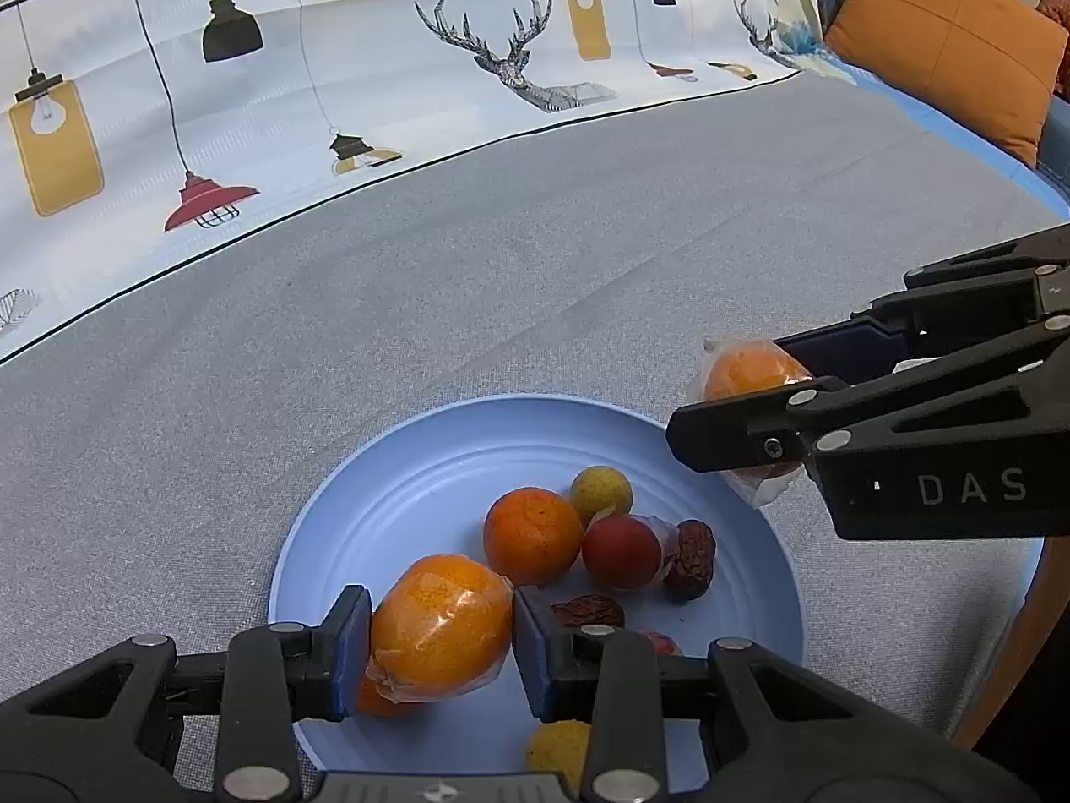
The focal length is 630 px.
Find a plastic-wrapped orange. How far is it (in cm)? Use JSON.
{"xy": [440, 637], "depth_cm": 13.8}
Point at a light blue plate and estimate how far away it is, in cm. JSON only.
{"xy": [397, 492], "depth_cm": 26.4}
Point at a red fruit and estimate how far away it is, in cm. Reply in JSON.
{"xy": [619, 552], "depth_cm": 22.4}
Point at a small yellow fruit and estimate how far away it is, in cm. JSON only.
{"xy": [602, 492], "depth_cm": 24.7}
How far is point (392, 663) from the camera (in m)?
0.140
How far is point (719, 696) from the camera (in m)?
0.082
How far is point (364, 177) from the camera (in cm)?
46.8
